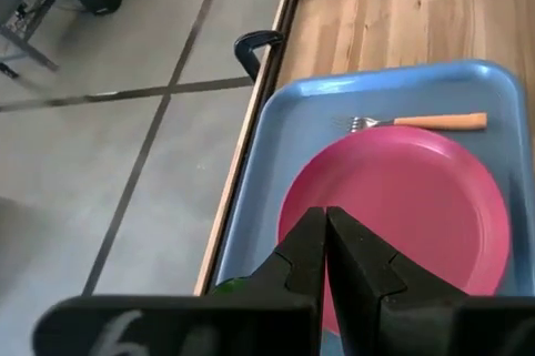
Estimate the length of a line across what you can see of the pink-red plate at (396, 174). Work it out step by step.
Real span ≈ 24.0 cm
Edge pixels: (302, 170), (509, 230)
Span in pixels = √((509 - 302)² + (230 - 170)²) = 216 px
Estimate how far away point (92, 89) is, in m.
2.657
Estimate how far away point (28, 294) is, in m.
1.848
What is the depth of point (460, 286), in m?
0.359
